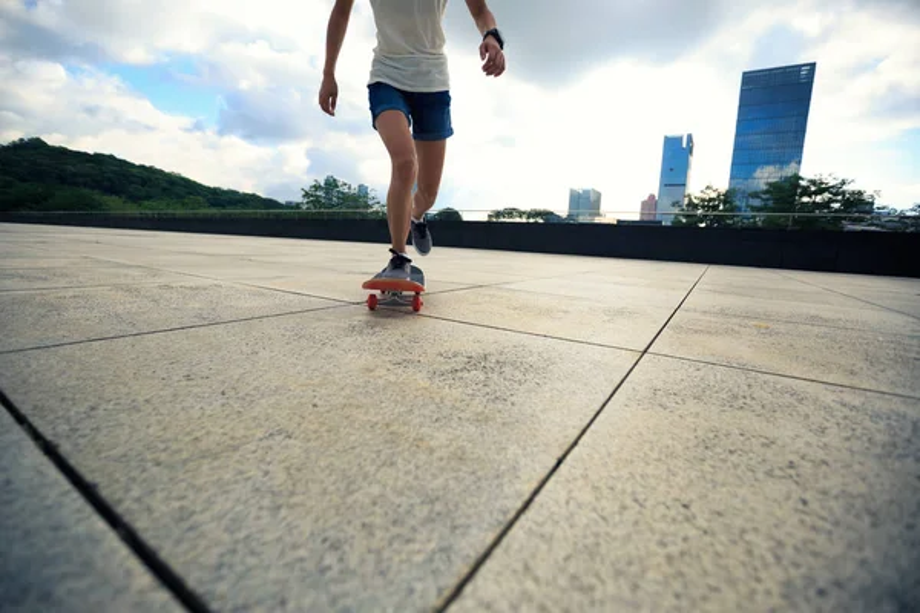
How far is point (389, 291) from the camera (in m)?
2.09
